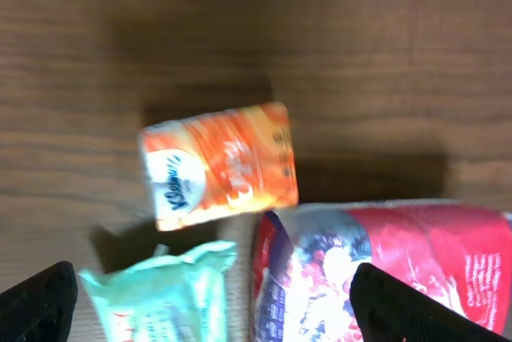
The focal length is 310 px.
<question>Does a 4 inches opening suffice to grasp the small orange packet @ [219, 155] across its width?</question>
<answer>Yes</answer>
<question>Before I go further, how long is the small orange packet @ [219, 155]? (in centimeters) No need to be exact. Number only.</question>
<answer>7</answer>
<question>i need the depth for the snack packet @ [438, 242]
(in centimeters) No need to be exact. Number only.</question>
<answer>13</answer>
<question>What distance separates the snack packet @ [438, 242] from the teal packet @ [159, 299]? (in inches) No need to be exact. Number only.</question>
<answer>5</answer>
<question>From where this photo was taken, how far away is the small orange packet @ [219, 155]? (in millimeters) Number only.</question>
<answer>144</answer>
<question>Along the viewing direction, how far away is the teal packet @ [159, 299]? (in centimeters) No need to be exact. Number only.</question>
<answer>15</answer>
